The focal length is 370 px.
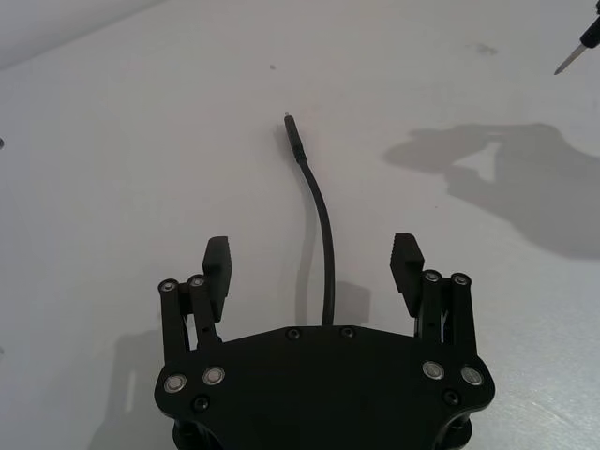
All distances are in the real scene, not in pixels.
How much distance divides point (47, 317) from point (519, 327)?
0.855 ft

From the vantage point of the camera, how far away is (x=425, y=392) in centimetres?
9.3

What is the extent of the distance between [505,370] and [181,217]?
205mm

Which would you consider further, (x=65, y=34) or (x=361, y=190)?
(x=65, y=34)

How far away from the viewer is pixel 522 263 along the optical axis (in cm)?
23.2

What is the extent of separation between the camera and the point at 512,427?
0.161 metres

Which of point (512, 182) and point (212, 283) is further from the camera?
point (512, 182)

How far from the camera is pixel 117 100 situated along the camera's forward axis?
316mm

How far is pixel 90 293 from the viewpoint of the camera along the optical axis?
0.215 meters

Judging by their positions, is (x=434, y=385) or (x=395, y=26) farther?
(x=395, y=26)

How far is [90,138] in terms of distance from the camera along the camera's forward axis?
286 millimetres

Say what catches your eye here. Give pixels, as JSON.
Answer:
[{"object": "cable", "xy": [321, 211]}]

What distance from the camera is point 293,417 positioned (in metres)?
0.088

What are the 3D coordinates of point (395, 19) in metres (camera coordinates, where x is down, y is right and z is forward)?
(-0.265, 0.122, 0.466)

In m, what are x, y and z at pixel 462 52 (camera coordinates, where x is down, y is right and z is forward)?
(-0.199, 0.187, 0.419)

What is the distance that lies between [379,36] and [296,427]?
46.2cm

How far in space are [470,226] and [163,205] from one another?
208 millimetres

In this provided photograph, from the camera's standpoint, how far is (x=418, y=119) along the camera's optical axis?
0.337 meters
